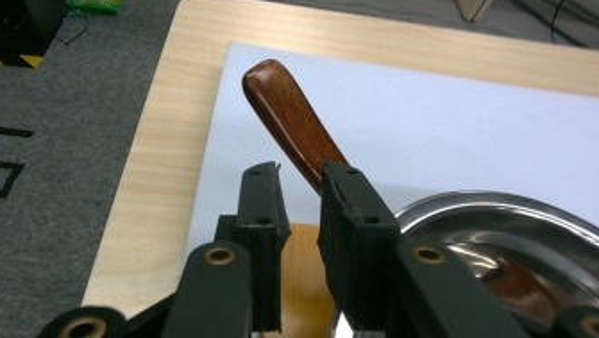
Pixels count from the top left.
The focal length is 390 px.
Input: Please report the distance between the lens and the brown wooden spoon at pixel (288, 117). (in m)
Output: ~0.094m
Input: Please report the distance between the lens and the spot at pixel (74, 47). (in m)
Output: ~1.121m
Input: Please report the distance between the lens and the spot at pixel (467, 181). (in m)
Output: ~0.221m
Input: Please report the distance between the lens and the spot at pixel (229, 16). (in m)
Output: ~0.303m
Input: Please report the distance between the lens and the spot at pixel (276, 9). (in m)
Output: ~0.320m
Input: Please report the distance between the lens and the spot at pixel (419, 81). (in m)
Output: ~0.264m
